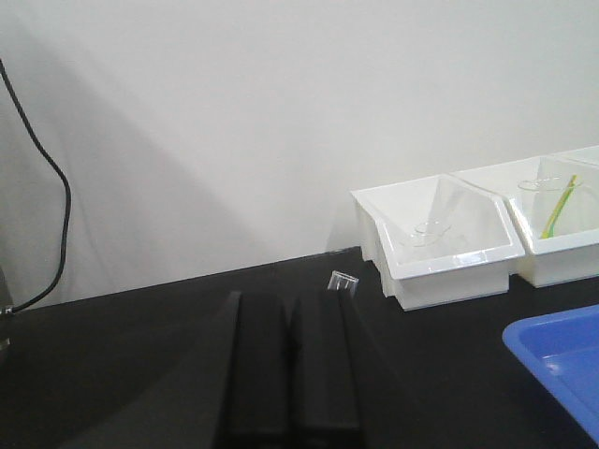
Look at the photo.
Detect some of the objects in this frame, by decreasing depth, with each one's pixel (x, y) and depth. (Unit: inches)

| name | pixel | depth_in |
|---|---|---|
| clear plastic cup | [427, 233] | 28.8 |
| white plastic bin | [532, 189] | 28.7 |
| white plastic bin | [588, 154] | 28.6 |
| clear plastic cup | [540, 197] | 27.8 |
| white plastic bin | [439, 238] | 27.2 |
| yellow-green stick | [547, 232] | 24.5 |
| blue plastic tray | [561, 350] | 16.6 |

